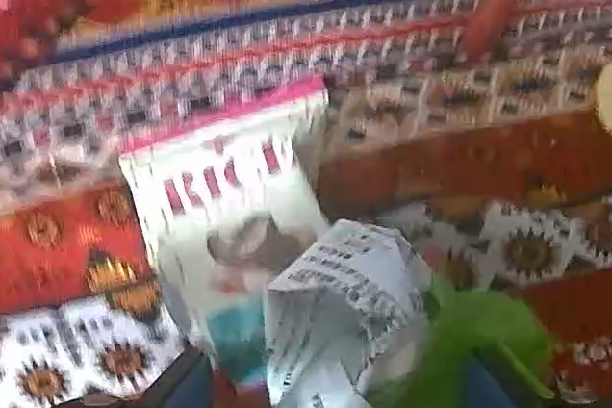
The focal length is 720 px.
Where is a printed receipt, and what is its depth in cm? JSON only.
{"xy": [347, 306], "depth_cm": 13.8}
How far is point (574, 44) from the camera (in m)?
0.257
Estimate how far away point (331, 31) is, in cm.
25.8
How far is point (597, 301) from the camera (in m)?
0.194
